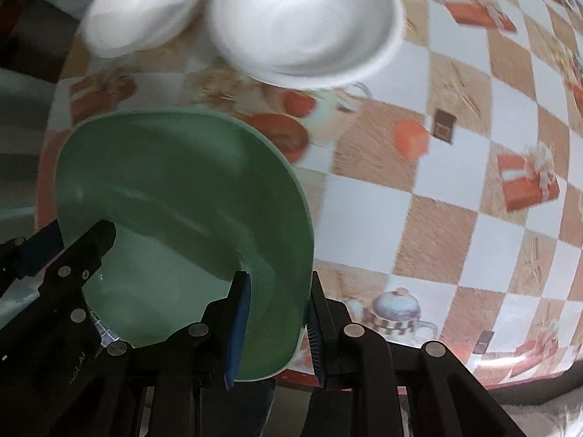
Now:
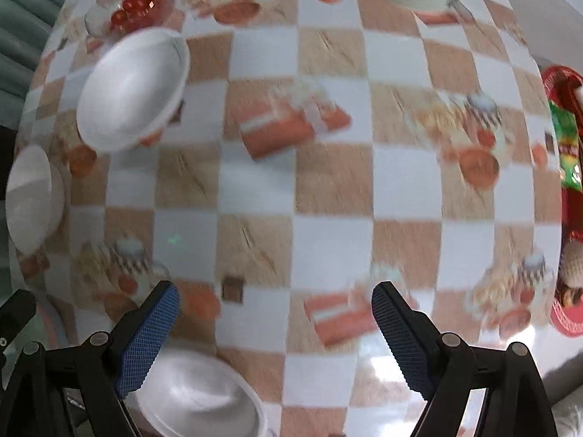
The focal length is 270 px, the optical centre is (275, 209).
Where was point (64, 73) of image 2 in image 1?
out of view
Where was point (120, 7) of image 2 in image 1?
out of view
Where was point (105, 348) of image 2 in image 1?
on the gripper
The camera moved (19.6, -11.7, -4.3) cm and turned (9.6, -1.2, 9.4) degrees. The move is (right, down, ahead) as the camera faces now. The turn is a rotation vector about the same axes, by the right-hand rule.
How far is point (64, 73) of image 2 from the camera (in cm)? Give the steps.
Same point in image 1: out of view, so can't triangulate
Depth ≈ 26.6 cm
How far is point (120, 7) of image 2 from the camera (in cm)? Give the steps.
Same point in image 1: out of view, so can't triangulate
Depth ≈ 23.8 cm
